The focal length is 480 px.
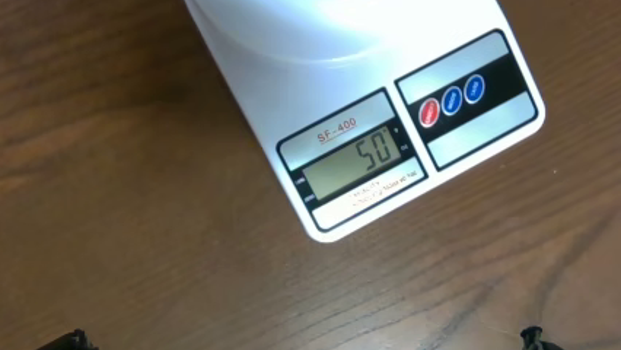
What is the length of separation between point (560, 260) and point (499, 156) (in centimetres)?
7.1

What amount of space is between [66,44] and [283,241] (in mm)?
168

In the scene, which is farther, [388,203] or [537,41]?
[537,41]

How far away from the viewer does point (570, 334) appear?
0.892ft

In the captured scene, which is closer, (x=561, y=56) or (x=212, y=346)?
(x=212, y=346)

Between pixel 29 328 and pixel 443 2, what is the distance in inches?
11.50

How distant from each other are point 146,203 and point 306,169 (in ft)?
0.309

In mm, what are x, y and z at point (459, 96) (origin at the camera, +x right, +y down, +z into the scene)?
(82, -43, 262)

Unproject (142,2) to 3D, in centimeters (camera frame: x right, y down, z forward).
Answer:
(-9.7, -10.0, 27.9)

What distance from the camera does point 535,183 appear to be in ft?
0.915

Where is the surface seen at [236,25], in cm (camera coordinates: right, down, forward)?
(-3.7, -7.4, 23.9)

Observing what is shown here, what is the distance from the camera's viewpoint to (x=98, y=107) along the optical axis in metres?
0.272

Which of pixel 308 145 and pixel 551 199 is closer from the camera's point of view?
pixel 308 145

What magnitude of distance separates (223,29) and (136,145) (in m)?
0.085

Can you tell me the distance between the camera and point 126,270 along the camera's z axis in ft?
0.869

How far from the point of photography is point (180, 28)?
27.8cm

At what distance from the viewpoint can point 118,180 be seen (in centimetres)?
26.9

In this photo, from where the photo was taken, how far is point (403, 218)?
0.898ft

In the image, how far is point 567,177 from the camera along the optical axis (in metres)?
0.280

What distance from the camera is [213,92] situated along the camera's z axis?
0.276 metres

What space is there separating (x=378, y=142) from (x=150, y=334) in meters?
0.166
